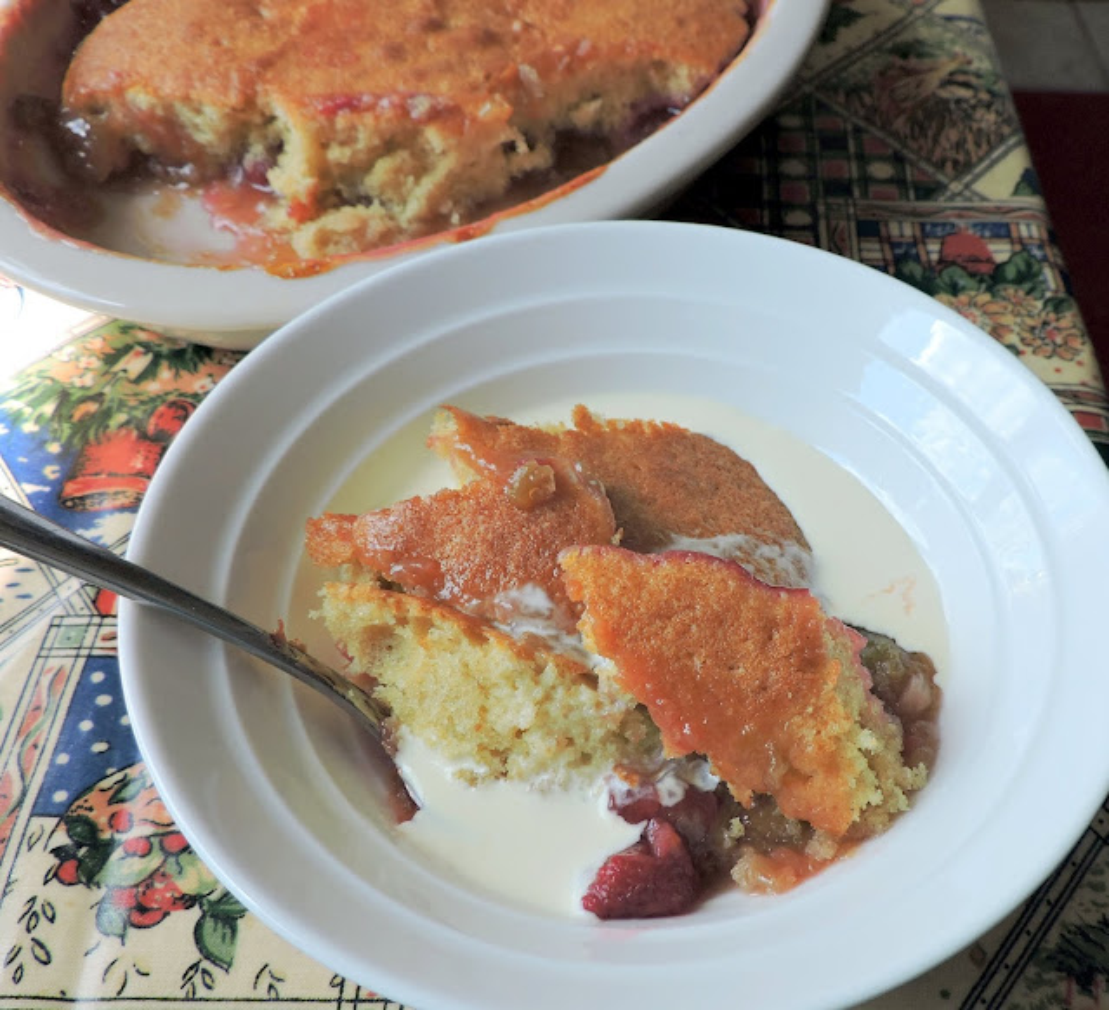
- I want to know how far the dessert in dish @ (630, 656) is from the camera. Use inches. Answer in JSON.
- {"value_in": 11.6}
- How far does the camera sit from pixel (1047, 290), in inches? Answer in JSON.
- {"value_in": 15.9}
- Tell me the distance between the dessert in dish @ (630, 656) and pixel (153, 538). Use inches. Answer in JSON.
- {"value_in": 3.8}
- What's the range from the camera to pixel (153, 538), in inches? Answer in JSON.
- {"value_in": 12.2}
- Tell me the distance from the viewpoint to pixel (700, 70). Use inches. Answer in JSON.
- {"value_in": 17.1}
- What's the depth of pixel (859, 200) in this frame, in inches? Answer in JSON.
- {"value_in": 17.2}
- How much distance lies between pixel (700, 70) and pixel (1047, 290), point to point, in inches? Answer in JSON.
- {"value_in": 4.3}
